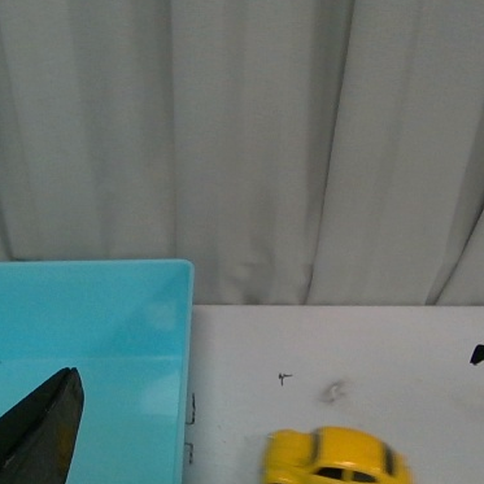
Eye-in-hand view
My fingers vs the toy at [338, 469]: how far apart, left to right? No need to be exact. right: 6 cm
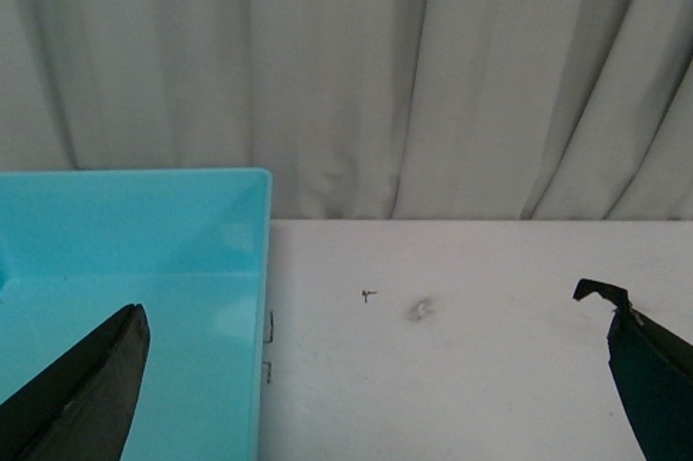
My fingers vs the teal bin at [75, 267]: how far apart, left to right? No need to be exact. left: 21 cm
